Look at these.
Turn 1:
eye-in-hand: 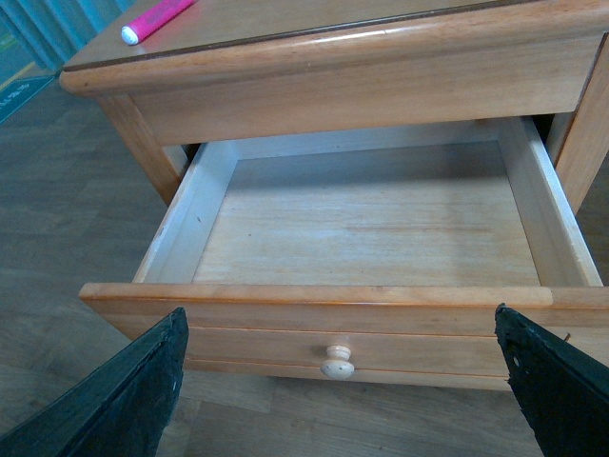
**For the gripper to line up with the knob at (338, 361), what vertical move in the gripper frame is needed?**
About 14.3 cm down.

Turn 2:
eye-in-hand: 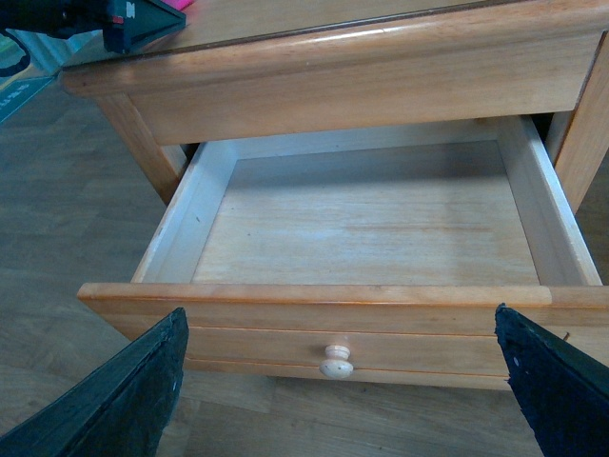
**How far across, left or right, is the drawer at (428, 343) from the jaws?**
Roughly 7.6 cm to the right for the drawer at (428, 343).

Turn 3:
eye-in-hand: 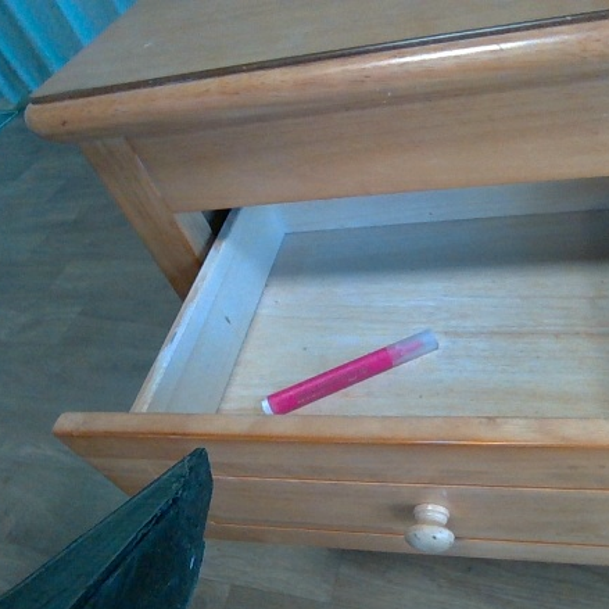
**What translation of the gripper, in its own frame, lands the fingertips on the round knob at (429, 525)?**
Roughly 1.5 cm to the right, 14.7 cm down and 11.5 cm forward.

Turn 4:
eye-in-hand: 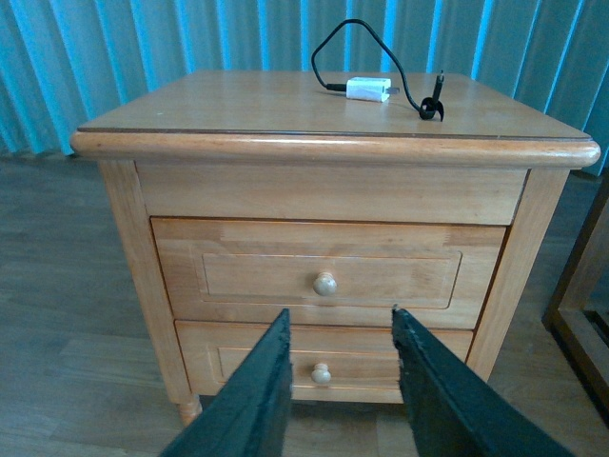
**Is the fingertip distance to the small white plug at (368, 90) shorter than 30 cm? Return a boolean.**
False

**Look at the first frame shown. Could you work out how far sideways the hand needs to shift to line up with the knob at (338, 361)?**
1.5 cm to the right, approximately.

